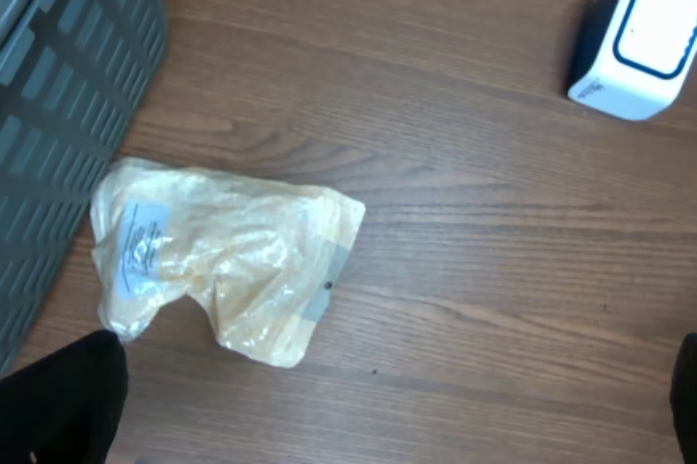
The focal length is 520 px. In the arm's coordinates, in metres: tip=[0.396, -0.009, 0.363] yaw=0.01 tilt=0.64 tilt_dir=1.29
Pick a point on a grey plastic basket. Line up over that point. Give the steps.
Grey plastic basket: at (23, 27)
Spot straight below the gripper: (301, 280)
Error right in the picture ~ -0.118 m
Error up in the picture ~ 0.103 m
Picture right, in the arm's axes = (cos(yaw), sin(yaw)) = (cos(0.01), sin(0.01)) = (1.000, 0.010)
Picture up, in the arm's axes = (-sin(yaw), cos(yaw)) = (-0.010, 1.000)
Move = error right * picture right + error up * picture up = -0.118 * (1.000, 0.010) + 0.103 * (-0.010, 1.000) = (-0.119, 0.102) m
New position = tip + move = (0.396, -0.009) + (-0.119, 0.102) = (0.277, 0.093) m
Distance to move = sqrt((-0.119)**2 + 0.102**2) = 0.157 m
Lined up to begin with (within 0.02 m)? 0.157 >= 0.02, so no
